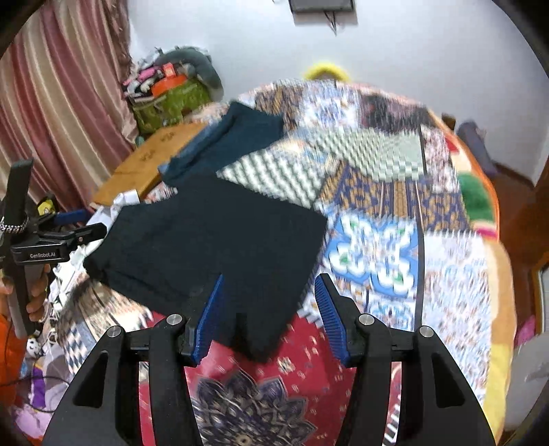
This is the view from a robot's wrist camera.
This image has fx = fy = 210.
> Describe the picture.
Dark garments lie on a bed with a colorful patchwork cover, with a patterned curtain and a basket of items behind it and black gripper fingers in front.
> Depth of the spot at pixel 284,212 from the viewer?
That's 27.3 cm.
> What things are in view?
Dark clothing, patchwork bedding, bed, curtain, basket of items, gripper
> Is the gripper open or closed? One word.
Open
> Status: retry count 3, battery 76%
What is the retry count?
The retry count is 3.
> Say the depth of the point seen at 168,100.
124.4 cm from the camera.
